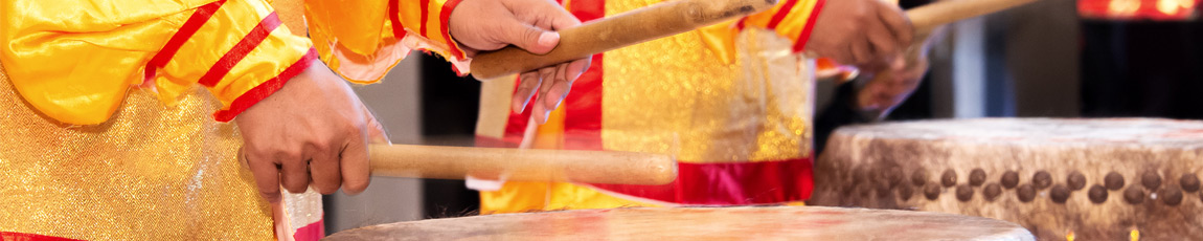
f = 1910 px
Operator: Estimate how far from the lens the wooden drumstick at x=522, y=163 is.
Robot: ~139 cm
